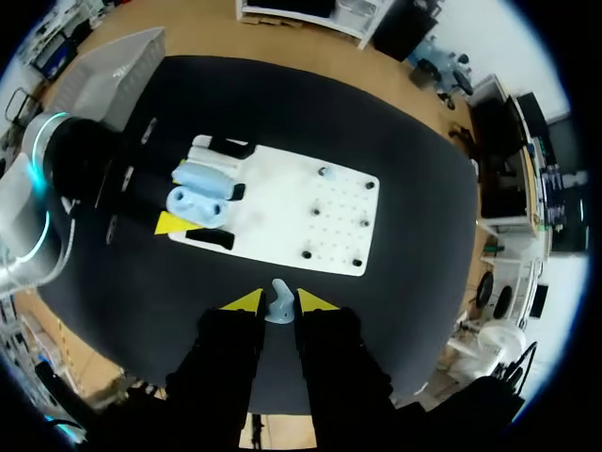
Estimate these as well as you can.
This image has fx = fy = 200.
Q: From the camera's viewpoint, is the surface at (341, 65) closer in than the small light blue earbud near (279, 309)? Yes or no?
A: no
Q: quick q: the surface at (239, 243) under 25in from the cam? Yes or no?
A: yes
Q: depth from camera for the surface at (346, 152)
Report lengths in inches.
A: approximately 11.7in
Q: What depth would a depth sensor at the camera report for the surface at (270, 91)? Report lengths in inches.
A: approximately 11.3in
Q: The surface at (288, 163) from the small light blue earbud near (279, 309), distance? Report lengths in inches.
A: approximately 8.8in
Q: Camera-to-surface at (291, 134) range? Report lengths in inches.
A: approximately 11.3in
